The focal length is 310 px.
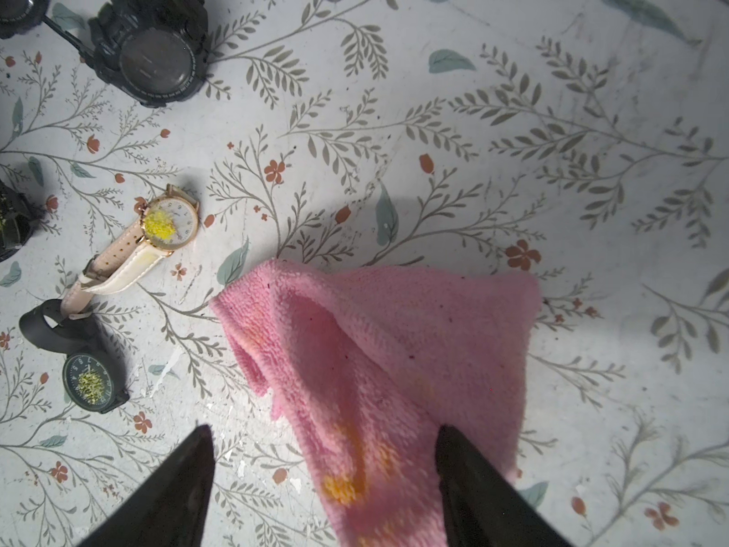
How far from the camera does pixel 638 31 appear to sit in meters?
0.152

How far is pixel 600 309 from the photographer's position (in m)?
0.160

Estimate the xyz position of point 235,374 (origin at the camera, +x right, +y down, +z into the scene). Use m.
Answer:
(-0.081, 0.058, 0.184)

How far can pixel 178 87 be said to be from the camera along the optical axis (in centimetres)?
16.8

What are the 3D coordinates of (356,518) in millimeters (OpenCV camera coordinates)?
(-3, 77, 105)

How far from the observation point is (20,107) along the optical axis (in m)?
0.196

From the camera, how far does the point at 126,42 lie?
0.135 meters

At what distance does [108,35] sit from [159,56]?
23 mm

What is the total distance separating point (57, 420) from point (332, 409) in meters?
0.241

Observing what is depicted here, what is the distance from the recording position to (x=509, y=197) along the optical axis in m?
0.162

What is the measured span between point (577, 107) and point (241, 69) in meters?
0.179

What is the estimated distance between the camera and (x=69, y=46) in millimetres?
189

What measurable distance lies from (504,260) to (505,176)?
0.128 ft

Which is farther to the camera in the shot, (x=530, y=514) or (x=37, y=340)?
(x=37, y=340)

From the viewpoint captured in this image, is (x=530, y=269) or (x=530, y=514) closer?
(x=530, y=514)

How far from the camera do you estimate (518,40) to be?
15.8 centimetres

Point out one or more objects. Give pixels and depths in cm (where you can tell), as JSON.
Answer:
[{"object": "loose dark watch", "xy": [90, 381], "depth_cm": 18.4}, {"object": "cream watch", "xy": [170, 222], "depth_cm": 16.8}, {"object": "crumpled pink cloth", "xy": [403, 341]}]
